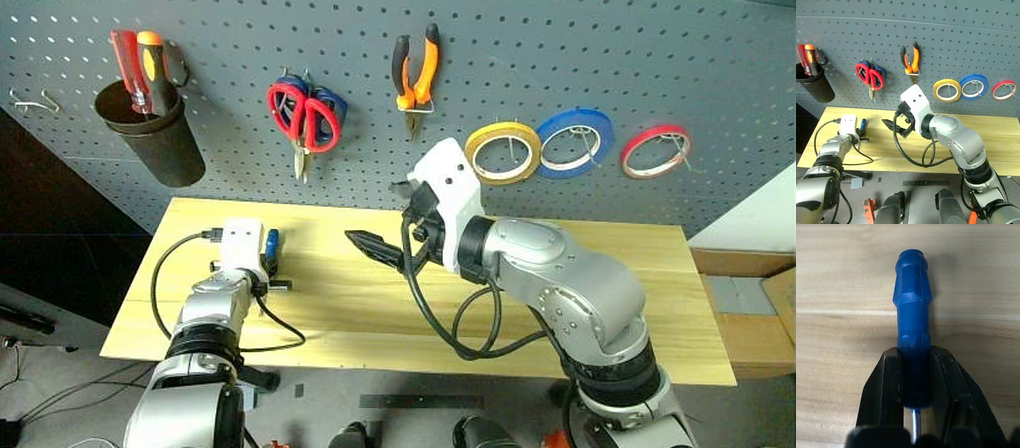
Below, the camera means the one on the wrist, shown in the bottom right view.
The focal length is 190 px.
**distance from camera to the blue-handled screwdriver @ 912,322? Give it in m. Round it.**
Somewhere near 0.10 metres.

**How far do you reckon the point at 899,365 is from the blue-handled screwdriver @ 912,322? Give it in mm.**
28 millimetres or so.

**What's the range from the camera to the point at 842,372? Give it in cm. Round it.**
The point at 842,372 sits about 11 centimetres away.

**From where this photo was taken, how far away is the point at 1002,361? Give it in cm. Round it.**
I'd estimate 11 centimetres.

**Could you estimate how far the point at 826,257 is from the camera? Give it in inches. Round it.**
Close to 6 inches.

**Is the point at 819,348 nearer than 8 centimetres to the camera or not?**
no

